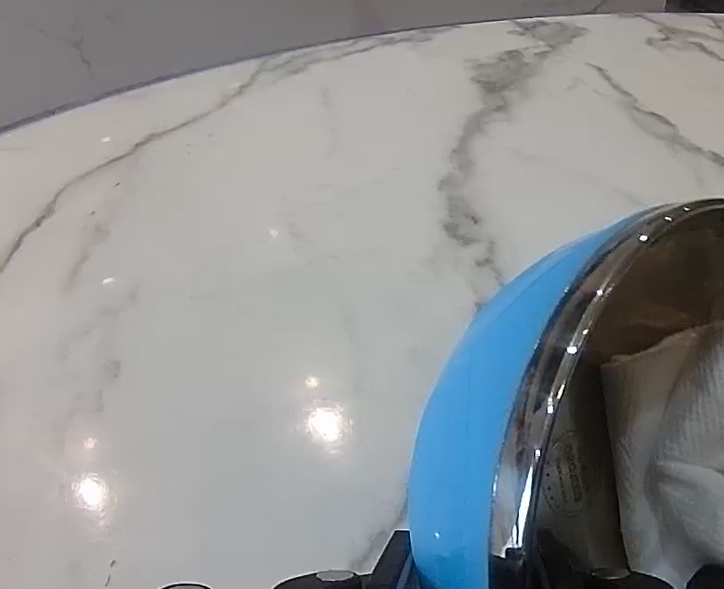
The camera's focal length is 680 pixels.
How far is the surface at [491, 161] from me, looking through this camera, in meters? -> Roughly 0.332 m from the viewpoint.
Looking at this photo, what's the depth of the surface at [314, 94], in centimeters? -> Maybe 39.0 cm.
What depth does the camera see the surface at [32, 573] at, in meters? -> Its depth is about 0.195 m.
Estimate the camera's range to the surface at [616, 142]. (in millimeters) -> 343 mm from the camera.
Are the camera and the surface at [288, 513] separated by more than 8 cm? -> yes
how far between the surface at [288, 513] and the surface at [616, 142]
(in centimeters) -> Best guess: 25.8 cm.
